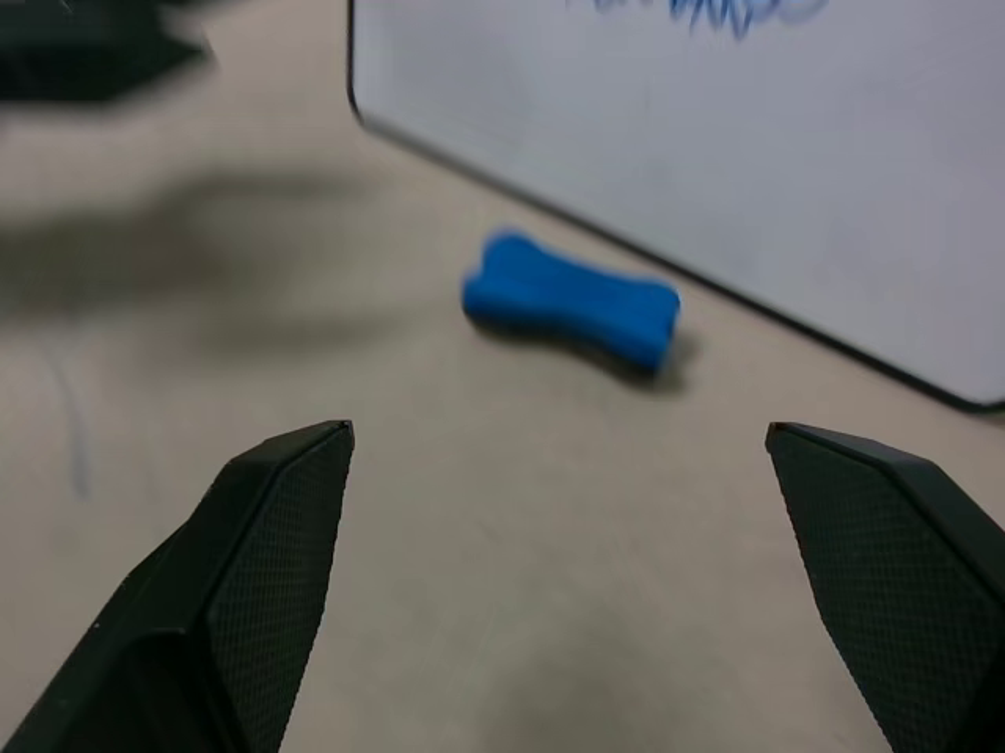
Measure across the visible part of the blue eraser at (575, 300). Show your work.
Actual size ≈ 6.5 cm
Edge pixels: (476, 271), (673, 329)
Size in the image = √((673 − 476)² + (329 − 271)²) = 205 px
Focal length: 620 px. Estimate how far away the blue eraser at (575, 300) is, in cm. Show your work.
Depth = focal length × actual size ÷ size in the image = 620 × 6.5 ÷ 205 = 19.7 cm
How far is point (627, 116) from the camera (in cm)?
21.0
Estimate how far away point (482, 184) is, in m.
0.26
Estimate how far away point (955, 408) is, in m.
0.19
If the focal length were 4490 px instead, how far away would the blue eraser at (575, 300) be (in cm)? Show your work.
Depth = focal length × actual size ÷ size in the image = 4490 × 6.5 ÷ 205 = 142.4 cm
